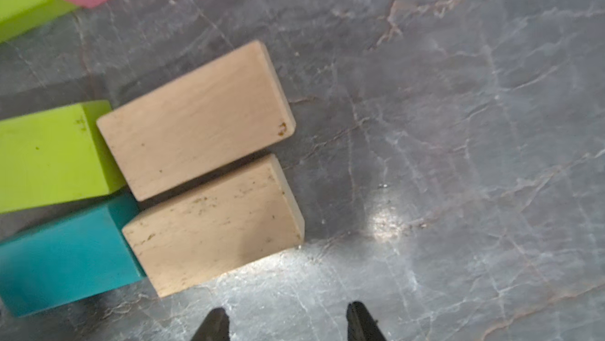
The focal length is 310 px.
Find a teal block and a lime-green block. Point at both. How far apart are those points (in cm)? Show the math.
Teal block: at (65, 261), depth ≈ 11.9 cm
Lime-green block: at (37, 159), depth ≈ 10.6 cm
Gap across the image ≈ 3.6 cm
Depth gap = 11.9 − 10.6 = 1.3 cm
Straight-line distance = √(gap across the image² + depth gap²) = √(3.6² + 1.3²) = 3.8 cm
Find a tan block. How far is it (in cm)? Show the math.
Location: (233, 221)
Edge pixels: (140, 263), (292, 195)
Size in pixels = √((292 − 140)² + (263 − 195)²) = 167 px
True size ≈ 6.2 cm
Depth = focal length × true size ÷ size in pixels = 310 × 6.2 ÷ 167 = 11.5 cm
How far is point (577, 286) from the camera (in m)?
0.117
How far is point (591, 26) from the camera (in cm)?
9.6
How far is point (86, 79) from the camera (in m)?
0.113
